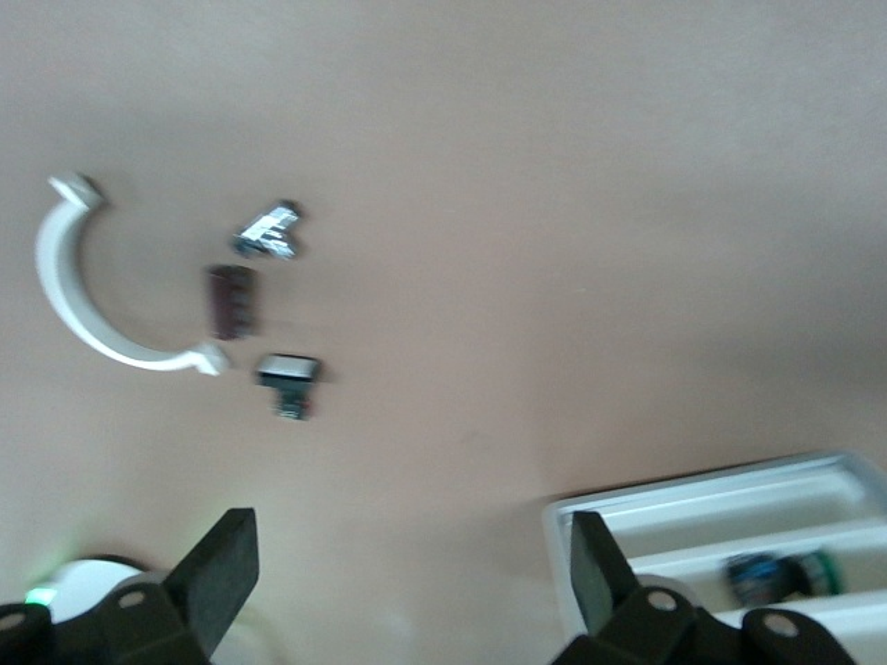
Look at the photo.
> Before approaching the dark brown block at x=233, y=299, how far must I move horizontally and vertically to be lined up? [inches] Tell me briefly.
The move is 6.8in to the left and 2.7in up.
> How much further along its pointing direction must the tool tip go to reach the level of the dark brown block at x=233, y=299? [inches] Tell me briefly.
The dark brown block at x=233, y=299 is 11.7in ahead.
